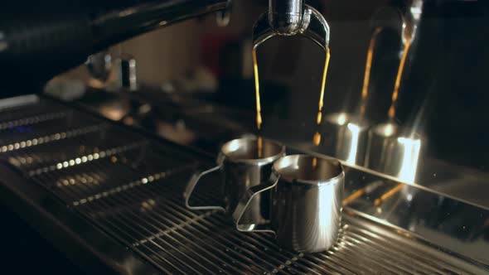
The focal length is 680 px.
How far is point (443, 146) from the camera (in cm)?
52.6
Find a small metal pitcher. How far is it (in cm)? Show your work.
Pixel: (300, 203)
Edge pixels: (244, 231), (342, 170)
Size in pixels = sqrt((342 - 244)**2 + (231 - 170)**2) = 115 px
Physical size ~ 8.2 cm
Depth = focal length * physical size / size in pixels = 680 * 8.2 / 115 = 48.5 cm
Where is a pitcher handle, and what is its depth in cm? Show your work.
Pixel: (247, 202)
Edge pixels: (244, 231), (272, 173)
Size in pixels = sqrt((272 - 244)**2 + (231 - 173)**2) = 64 px
Physical size ~ 4.5 cm
Depth = focal length * physical size / size in pixels = 680 * 4.5 / 64 = 47.8 cm
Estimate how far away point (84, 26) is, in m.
0.41
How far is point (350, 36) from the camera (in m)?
0.56
